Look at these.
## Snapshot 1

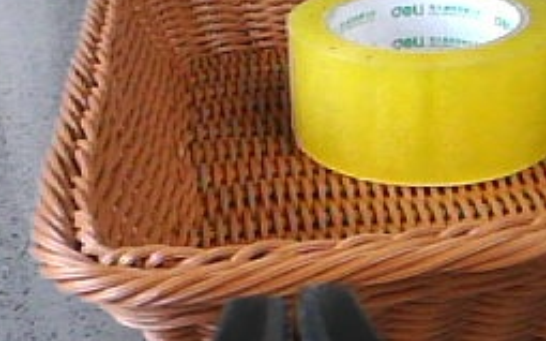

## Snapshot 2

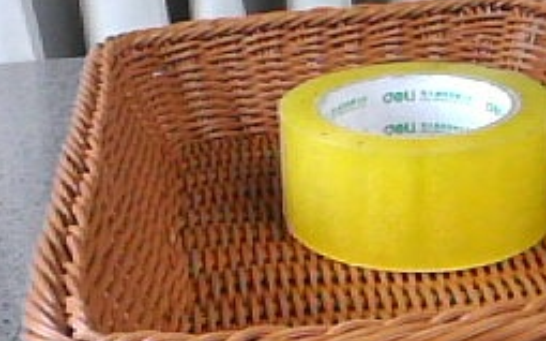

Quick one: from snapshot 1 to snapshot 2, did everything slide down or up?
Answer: down
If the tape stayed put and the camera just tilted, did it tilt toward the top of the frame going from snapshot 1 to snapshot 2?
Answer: yes
